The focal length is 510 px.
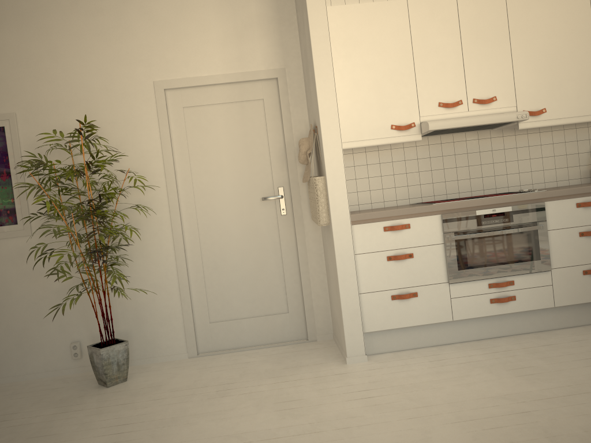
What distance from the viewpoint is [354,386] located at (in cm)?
284

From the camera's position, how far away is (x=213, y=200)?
3.78m

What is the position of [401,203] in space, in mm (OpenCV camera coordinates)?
(793, -104, 3833)

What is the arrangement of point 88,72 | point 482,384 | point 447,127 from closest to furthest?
1. point 482,384
2. point 447,127
3. point 88,72

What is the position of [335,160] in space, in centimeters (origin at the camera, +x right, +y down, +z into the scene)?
(25, -36, 318)

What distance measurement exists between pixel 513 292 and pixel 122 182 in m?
2.80

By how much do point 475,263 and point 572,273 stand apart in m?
0.66

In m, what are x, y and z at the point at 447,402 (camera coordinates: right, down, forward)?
(0.74, 0.90, 2.49)

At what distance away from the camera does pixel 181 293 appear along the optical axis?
3735 mm

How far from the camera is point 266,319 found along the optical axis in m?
3.82

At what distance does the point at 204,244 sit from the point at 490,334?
6.84ft

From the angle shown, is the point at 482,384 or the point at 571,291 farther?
the point at 571,291

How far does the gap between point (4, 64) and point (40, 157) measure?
2.86ft

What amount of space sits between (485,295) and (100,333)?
254cm

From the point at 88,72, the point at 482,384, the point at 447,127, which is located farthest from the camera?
the point at 88,72

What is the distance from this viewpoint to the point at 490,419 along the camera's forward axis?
2.26m

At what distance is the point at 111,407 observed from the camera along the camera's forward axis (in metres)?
2.95

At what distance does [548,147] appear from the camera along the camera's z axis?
3.90 m

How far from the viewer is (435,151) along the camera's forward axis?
384 cm

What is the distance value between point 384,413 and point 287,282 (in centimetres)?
153

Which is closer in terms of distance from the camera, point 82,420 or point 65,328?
point 82,420

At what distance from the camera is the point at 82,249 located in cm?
369

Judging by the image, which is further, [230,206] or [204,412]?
[230,206]
